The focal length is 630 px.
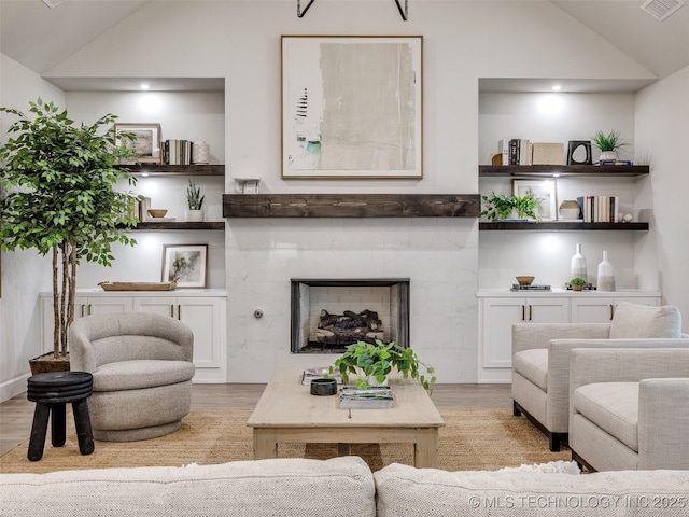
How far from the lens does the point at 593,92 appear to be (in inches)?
235

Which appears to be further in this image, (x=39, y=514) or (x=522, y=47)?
(x=522, y=47)

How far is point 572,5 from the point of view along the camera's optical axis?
5340 millimetres

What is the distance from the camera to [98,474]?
1.09 m

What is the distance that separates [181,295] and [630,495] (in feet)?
15.7

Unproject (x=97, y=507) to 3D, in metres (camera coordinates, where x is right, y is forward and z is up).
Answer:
(-0.40, 1.03, -0.40)

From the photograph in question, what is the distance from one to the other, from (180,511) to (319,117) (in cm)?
471

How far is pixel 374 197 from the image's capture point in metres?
5.41

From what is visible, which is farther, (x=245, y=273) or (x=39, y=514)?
(x=245, y=273)

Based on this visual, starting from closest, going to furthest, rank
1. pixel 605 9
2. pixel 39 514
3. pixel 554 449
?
pixel 39 514 → pixel 554 449 → pixel 605 9

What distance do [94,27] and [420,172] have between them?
2993 millimetres

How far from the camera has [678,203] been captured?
5.20 m

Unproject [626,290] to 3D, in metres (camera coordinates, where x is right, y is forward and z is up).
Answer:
(2.57, 5.79, -0.29)

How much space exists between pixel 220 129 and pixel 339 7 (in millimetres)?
1567

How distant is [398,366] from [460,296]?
2.39 meters

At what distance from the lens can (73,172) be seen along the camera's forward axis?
4.61m

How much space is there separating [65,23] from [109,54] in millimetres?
525

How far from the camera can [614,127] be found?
6.00 meters

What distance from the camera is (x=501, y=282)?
6023 mm

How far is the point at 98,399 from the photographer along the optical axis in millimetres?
3643

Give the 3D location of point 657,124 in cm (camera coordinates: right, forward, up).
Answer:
(273, 554, 117)

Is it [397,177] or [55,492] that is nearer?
[55,492]

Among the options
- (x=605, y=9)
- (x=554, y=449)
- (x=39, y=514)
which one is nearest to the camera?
(x=39, y=514)
